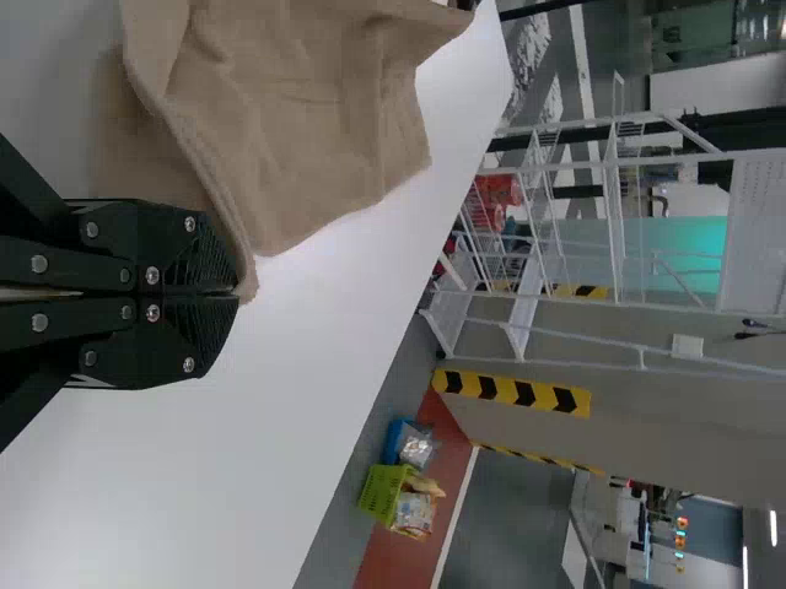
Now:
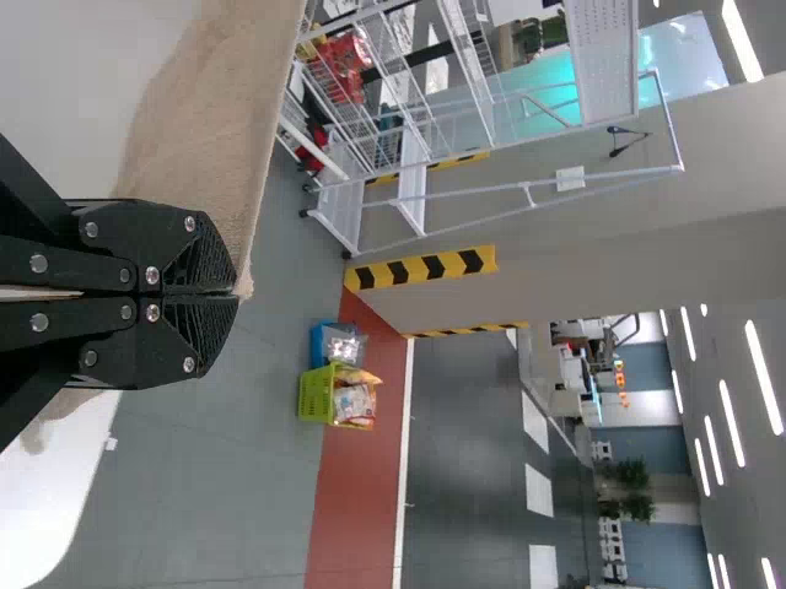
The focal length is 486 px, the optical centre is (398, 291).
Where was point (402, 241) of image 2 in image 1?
[499, 359]
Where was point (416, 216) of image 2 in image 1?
[520, 342]
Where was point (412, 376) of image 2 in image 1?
[468, 484]
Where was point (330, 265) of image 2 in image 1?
[423, 363]
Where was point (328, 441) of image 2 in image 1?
[375, 538]
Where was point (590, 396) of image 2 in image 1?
[641, 547]
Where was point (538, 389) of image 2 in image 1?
[586, 524]
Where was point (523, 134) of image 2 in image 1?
[646, 288]
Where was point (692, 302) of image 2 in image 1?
out of view
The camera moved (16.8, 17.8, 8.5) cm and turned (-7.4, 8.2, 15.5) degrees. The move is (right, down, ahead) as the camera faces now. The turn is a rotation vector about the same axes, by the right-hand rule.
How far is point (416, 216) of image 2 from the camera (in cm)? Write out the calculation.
In image 1: (520, 342)
Lens distortion: small
Without the rotation = (520, 342) rotated by (7.4, -8.2, -15.5) degrees = (449, 255)
Disparity in y = 255 - 216 = 39 px
Pixels from centre = 255 - 291 = -36 px
Depth = (focal length * move down - pixels from centre * move ahead) / disparity = (486 * 17.8 - (-36) * 8.5) / 39 = (8650.8 - (-306)) / 39 = 8956.8 / 39 = 229.7 cm
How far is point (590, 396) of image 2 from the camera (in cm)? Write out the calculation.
In image 1: (641, 547)
Lens distortion: small
Without the rotation = (641, 547) rotated by (7.4, -8.2, -15.5) degrees = (595, 403)
Disparity in y = 403 - 396 = 7 px, too small to triangulate
Depth: about 941.1 cm
